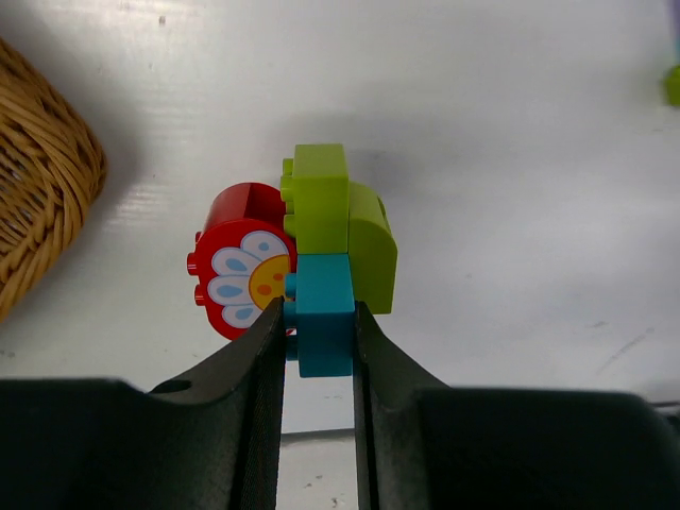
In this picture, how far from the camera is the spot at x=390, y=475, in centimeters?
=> 5.7cm
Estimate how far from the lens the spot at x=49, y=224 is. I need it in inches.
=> 7.0in
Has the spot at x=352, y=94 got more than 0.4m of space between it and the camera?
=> no
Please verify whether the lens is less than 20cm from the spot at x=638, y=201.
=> no
